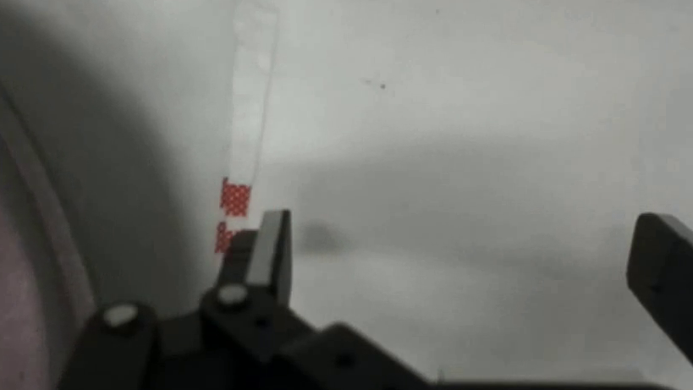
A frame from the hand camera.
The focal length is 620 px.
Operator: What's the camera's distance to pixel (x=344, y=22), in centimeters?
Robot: That's 17.9 centimeters.
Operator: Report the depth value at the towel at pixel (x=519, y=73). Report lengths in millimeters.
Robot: I'd estimate 179 millimeters.
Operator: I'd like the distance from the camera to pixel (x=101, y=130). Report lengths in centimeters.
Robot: Maybe 19.6 centimeters.
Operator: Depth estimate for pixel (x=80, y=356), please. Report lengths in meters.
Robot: Close to 0.097 meters.
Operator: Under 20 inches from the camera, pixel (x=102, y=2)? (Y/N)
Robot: Y
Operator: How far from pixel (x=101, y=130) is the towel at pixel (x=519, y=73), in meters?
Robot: Estimated: 0.129 meters.
